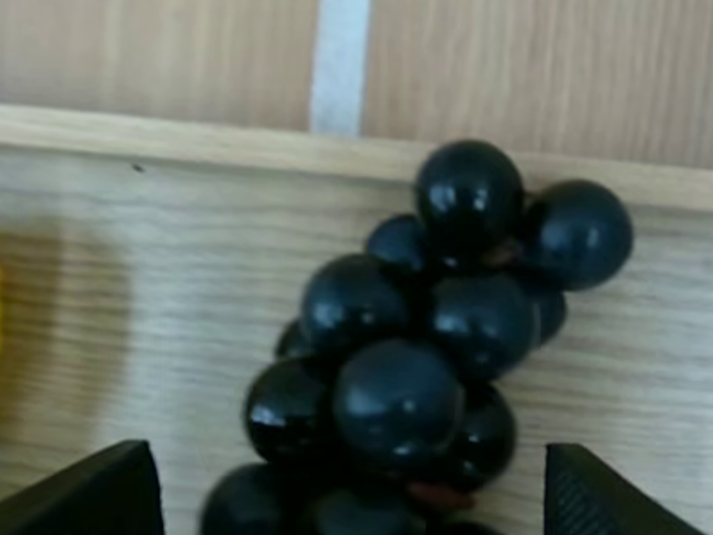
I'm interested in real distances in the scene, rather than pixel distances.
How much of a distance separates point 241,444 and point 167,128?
2.85 inches

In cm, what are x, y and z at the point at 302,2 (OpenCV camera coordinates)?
(-1.2, -6.3, 16.8)

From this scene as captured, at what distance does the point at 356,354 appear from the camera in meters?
0.114

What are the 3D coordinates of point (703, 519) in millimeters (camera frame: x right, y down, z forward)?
(75, 55, 143)

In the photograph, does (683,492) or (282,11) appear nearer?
(683,492)

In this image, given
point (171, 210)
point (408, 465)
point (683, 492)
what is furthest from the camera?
point (171, 210)

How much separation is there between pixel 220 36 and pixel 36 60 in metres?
0.048

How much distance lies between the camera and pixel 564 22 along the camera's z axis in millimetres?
155

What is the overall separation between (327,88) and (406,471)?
94 mm

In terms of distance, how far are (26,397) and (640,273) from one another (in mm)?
146

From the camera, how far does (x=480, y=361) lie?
0.376 feet

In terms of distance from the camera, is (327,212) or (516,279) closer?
(516,279)

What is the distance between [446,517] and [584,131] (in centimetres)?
8.9

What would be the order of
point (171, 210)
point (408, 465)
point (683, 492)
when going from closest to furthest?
point (408, 465) → point (683, 492) → point (171, 210)

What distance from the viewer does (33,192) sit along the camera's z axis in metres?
0.173

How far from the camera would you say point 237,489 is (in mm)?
122

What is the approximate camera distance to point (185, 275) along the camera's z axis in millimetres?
166

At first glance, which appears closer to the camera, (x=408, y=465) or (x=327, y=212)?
(x=408, y=465)

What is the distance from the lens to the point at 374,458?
10.8 cm

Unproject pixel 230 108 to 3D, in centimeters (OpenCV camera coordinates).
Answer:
(-3.0, -3.8, 17.2)

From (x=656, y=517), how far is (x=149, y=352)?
0.121 meters

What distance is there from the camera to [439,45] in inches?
6.33

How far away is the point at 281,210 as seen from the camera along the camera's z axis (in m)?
0.161
